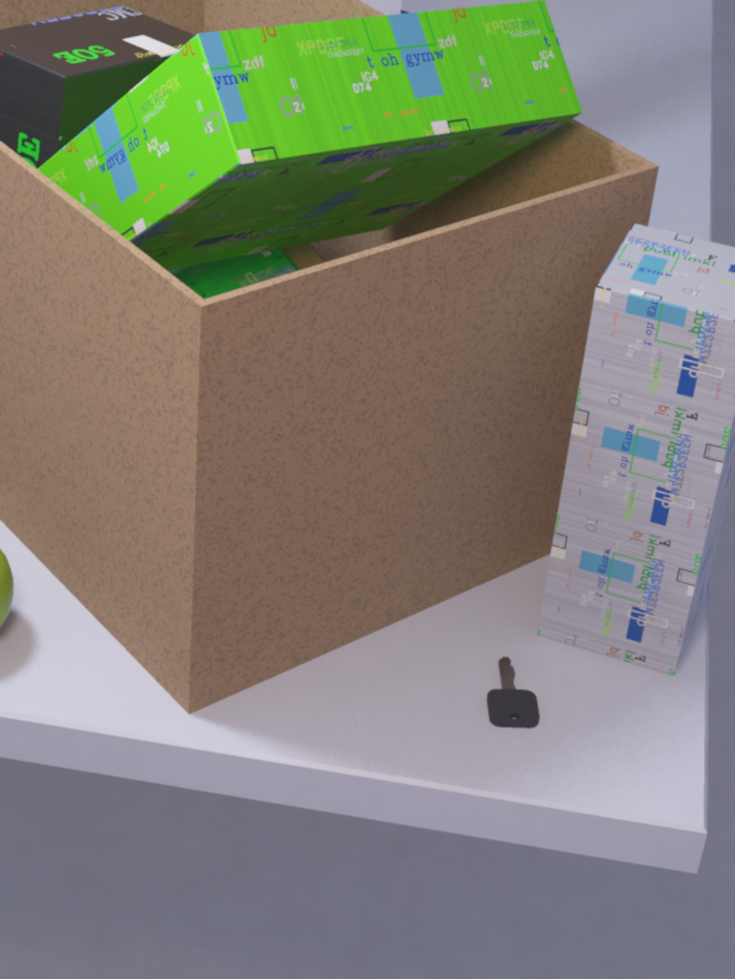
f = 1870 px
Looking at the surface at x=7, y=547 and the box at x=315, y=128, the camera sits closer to the box at x=315, y=128.
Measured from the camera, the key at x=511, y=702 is 89.6 cm away.
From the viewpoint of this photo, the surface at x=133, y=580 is 87.8 cm away.
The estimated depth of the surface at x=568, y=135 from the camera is 92.4 cm.
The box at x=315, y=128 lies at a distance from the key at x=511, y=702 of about 28.9 cm.
